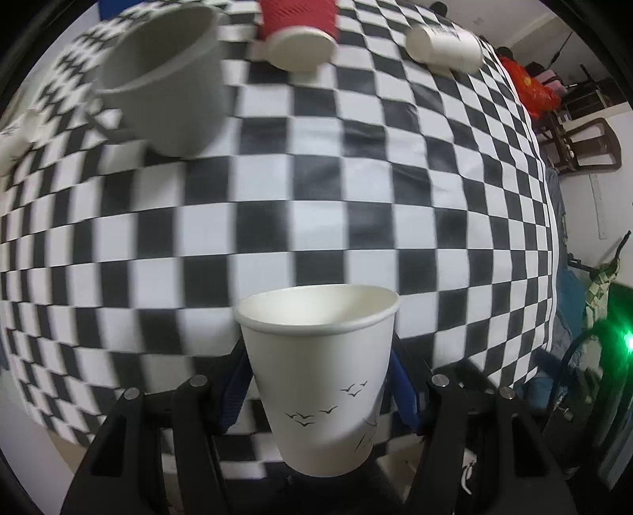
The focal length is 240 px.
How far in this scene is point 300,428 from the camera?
8.2 centimetres

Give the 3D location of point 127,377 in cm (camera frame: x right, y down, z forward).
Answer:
(-16.8, 9.6, 14.8)

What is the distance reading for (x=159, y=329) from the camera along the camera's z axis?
15.7 cm

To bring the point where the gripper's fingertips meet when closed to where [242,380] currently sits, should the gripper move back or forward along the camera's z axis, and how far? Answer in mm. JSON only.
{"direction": "back", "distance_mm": 42}

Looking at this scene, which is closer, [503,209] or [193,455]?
[193,455]

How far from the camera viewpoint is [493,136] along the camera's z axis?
22.8cm

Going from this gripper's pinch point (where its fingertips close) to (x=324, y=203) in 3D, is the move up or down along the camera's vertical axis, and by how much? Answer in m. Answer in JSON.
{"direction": "up", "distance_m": 0.085}

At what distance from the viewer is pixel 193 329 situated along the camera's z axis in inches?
6.42

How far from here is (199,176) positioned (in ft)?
0.53

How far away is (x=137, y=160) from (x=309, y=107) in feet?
0.52

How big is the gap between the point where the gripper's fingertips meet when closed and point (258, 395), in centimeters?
9.4

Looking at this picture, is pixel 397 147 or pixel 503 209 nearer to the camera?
pixel 397 147

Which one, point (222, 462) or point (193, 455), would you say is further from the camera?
point (222, 462)

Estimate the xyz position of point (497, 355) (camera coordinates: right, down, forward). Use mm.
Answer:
(224, 109, 229)

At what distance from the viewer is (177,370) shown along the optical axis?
0.16 meters

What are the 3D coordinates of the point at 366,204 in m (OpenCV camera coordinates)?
(0.038, -0.052, 0.188)

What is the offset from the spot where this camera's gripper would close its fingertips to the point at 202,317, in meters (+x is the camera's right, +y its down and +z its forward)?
(-0.086, 0.002, 0.034)

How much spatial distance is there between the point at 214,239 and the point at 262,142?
0.09 meters

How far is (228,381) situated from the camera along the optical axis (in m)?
0.08

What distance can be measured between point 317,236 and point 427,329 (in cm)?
13.0

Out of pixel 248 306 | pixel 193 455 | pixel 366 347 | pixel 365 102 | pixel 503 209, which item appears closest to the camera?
pixel 193 455

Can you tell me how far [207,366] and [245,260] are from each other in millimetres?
89

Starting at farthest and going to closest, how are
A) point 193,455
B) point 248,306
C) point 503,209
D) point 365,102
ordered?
point 503,209 > point 365,102 > point 248,306 > point 193,455

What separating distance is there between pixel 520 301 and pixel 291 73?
1.234ft

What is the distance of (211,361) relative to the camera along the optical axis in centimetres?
16.5

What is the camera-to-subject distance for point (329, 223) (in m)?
0.18

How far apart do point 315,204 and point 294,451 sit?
0.16 metres
